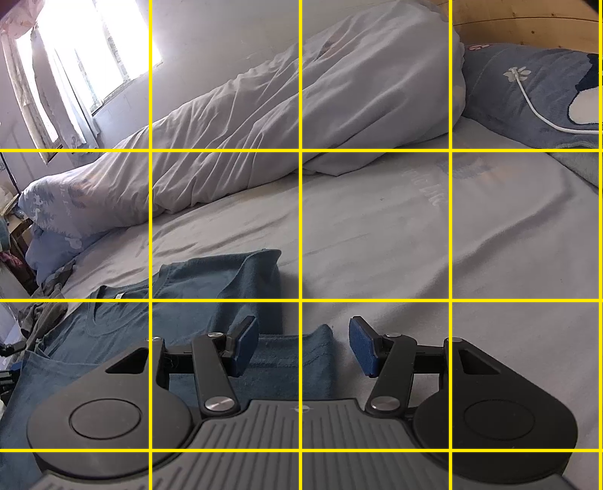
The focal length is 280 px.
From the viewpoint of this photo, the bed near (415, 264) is 8 inches away.
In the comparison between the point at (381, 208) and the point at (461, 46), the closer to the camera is the point at (381, 208).
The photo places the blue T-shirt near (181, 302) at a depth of 11 inches.
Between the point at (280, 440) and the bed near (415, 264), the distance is 7 inches.
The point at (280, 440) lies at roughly 2 inches from the camera.
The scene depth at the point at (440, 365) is 3 inches.
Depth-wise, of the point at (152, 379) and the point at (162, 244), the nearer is the point at (152, 379).
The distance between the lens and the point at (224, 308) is 8 inches.
